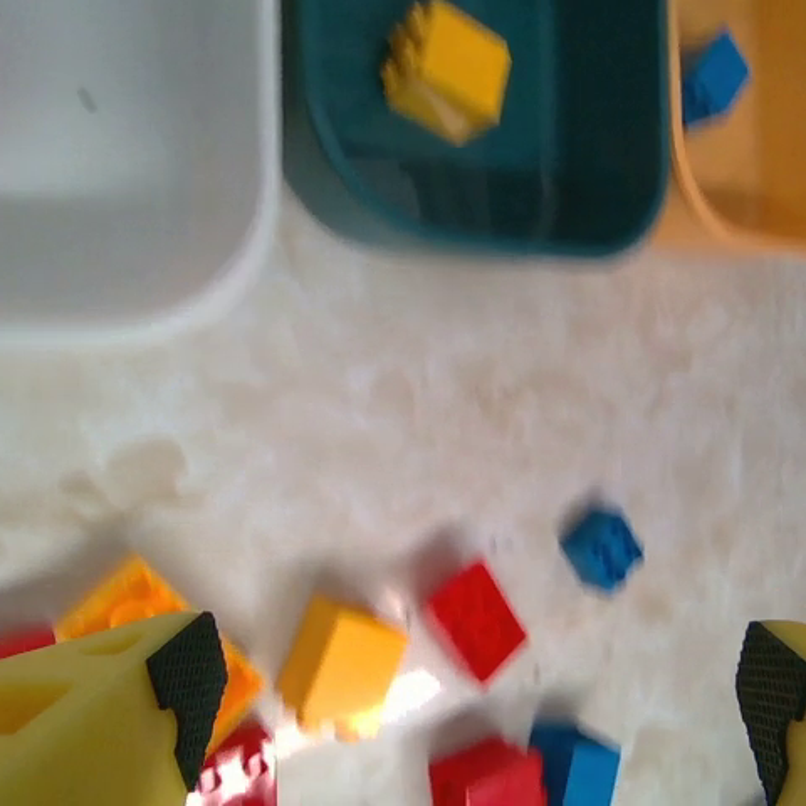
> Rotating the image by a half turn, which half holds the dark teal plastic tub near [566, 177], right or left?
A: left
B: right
A
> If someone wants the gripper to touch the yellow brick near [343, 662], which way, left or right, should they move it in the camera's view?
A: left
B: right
A
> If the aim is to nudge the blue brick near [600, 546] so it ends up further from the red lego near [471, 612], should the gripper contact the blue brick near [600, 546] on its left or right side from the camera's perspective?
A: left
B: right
A
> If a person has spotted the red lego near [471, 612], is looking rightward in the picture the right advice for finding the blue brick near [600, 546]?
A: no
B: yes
B
